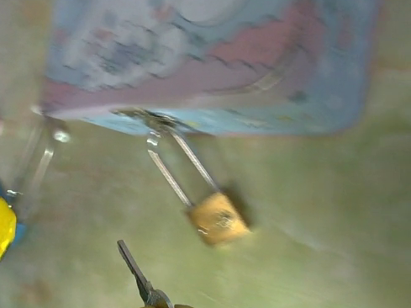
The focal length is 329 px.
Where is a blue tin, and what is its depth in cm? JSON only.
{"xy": [223, 70], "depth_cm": 10.9}
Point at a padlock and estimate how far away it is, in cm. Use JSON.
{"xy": [218, 220], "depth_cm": 17.8}
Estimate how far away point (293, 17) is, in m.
0.092
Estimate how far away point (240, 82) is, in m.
0.104
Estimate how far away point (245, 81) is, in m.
0.103
